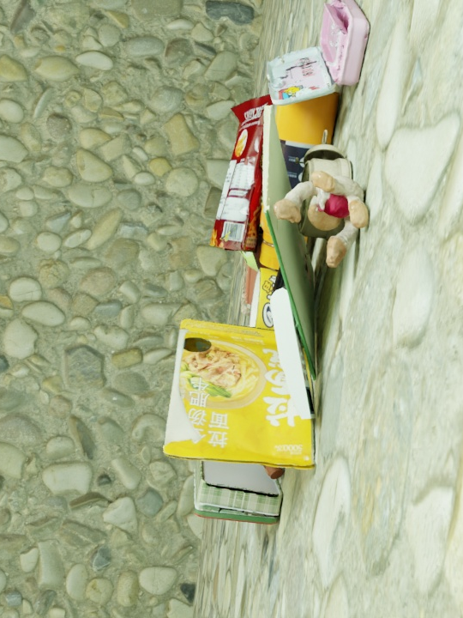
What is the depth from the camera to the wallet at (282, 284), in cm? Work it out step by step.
Edges: (275, 278), (301, 349)
True size parallel to the image plane ≈ 9.1 cm
Size in the image = √((301 - 275)² + (349 - 278)²) = 76 px
Focal length ≈ 790 px
Depth = focal length · true size / size in the image = 790 · 9.1 / 76 = 94.6 cm
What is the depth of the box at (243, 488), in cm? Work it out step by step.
Edges: (193, 487), (283, 496)
True size parallel to the image plane ≈ 12.8 cm
Size in the image = √((283 - 193)² + (496 - 487)²) = 90 px
Depth = focal length · true size / size in the image = 790 · 12.8 / 90 = 112.4 cm
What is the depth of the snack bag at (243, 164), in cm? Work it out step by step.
Edges: (259, 97), (234, 251)
True size parallel to the image plane ≈ 21.0 cm
Size in the image = √((259 - 234)² + (251 - 97)²) = 156 px
Depth = focal length · true size / size in the image = 790 · 21.0 / 156 = 106.3 cm
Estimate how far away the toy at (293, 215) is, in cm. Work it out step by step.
Edges: (275, 202), (339, 264)
True size parallel to the image plane ≈ 8.6 cm
Size in the image = √((339 - 275)² + (264 - 202)²) = 89 px
Depth = focal length · true size / size in the image = 790 · 8.6 / 89 = 76.3 cm
